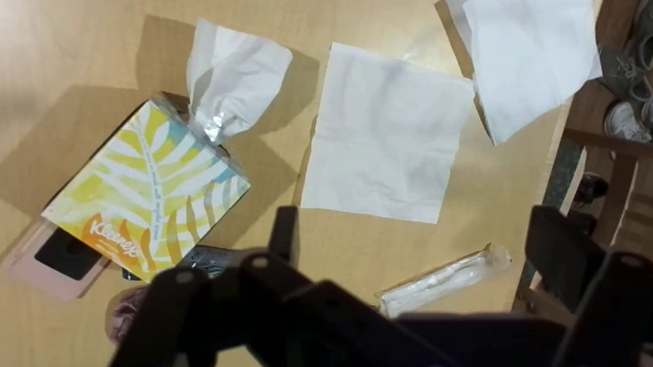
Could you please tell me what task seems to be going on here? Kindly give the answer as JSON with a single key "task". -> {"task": "pulling tissues out of a box and laying them out"}
Compare the depth of the spot at 37,293 and the spot at 127,259; which is closer to the camera? Format: JSON -> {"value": "spot at 127,259"}
Find which of the spot at 154,306 and the spot at 402,171 lies farther from the camera. Format: JSON -> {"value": "spot at 402,171"}
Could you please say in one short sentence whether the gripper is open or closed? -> The gripper is open.
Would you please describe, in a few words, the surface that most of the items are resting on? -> A light wooden tabletop
The spot at 21,326 or the wrapped narrow white strip @ 443,282, which one's closer? Format: JSON -> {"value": "spot at 21,326"}
Could you figure out which of the spot at 562,137 and the spot at 58,249 is farther away? Format: JSON -> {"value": "spot at 562,137"}
